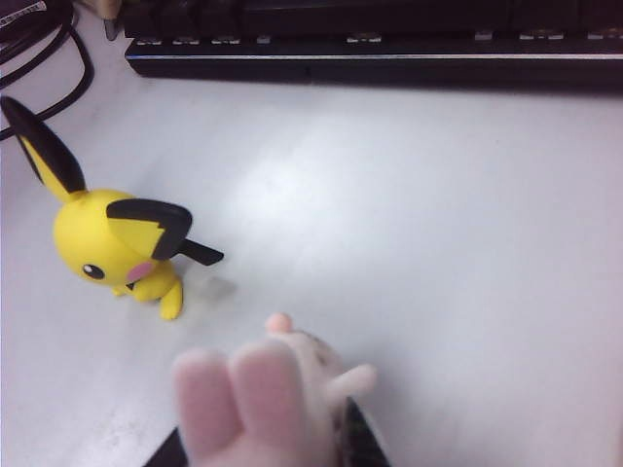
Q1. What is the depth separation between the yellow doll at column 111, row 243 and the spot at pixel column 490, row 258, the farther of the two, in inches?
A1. Roughly 1.0 inches.

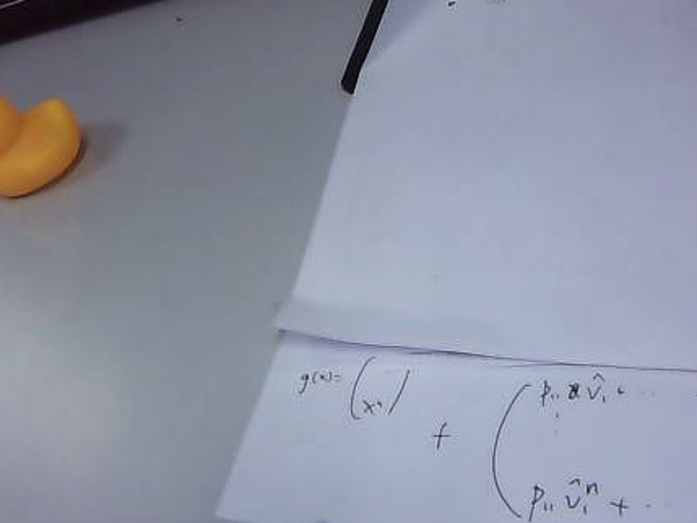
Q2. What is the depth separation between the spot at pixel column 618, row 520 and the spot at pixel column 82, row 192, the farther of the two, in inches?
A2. Roughly 5.6 inches.

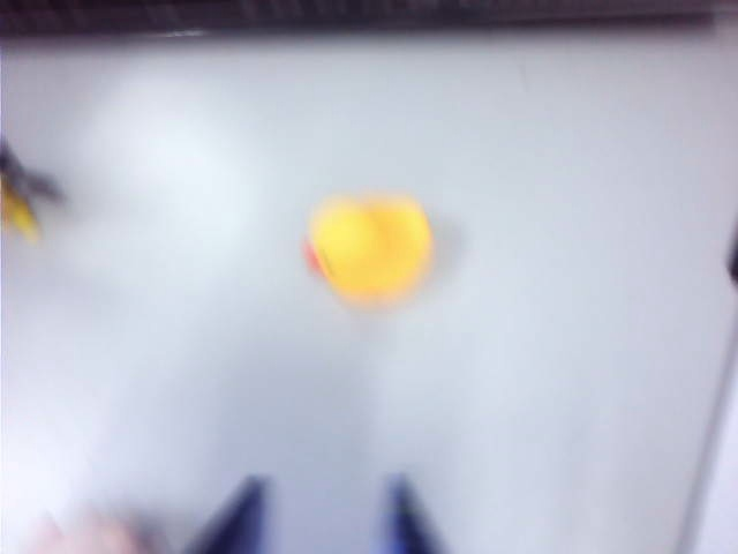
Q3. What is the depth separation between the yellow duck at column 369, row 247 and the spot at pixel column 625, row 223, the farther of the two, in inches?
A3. Roughly 1.4 inches.

